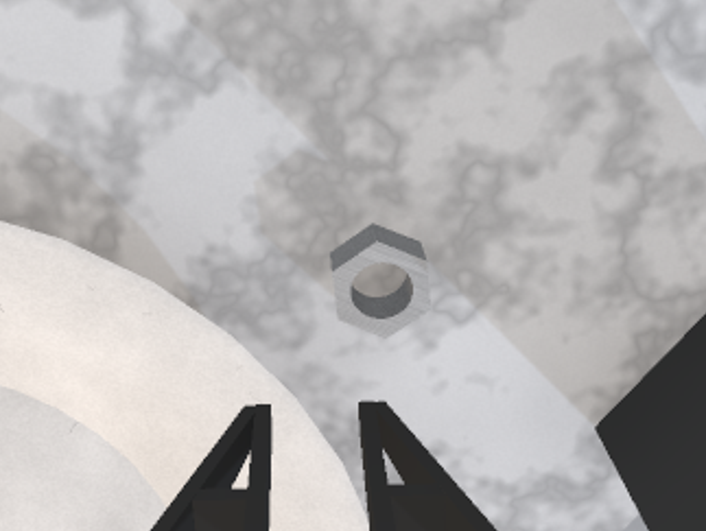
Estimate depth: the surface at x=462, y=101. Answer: 7.5 inches
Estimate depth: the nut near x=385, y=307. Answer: 8.0 inches
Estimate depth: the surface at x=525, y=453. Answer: 8.9 inches
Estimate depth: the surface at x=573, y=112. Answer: 7.6 inches
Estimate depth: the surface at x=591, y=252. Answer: 8.1 inches
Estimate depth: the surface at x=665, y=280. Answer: 8.3 inches
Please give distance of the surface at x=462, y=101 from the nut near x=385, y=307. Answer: 1.8 inches
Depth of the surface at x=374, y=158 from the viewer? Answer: 7.7 inches
